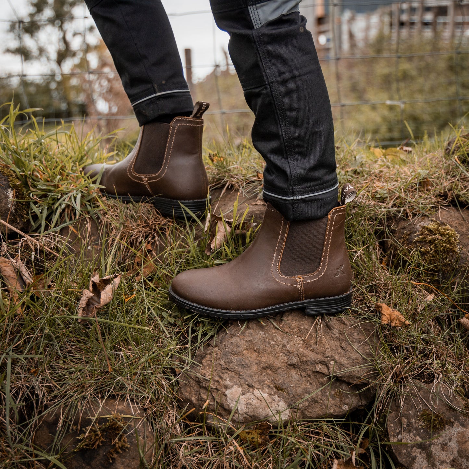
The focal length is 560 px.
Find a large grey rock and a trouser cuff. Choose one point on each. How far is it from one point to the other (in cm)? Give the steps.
Large grey rock: at (283, 369), depth ≈ 92.7 cm
Trouser cuff: at (304, 206), depth ≈ 89.2 cm
Difference across the image ≈ 26.9 cm
Depth difference = 92.7 - 89.2 = 3.5 cm
Straight-line distance = sqrt(difference across the image^2 + depth difference^2) = sqrt(26.9^2 + 3.5^2) = 27.1 cm
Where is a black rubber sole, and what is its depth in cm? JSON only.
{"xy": [250, 314], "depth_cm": 94.4}
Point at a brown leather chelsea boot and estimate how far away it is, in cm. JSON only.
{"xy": [276, 270], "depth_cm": 94.5}
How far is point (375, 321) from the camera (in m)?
0.974
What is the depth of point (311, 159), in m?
0.864
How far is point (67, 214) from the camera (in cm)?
108.7
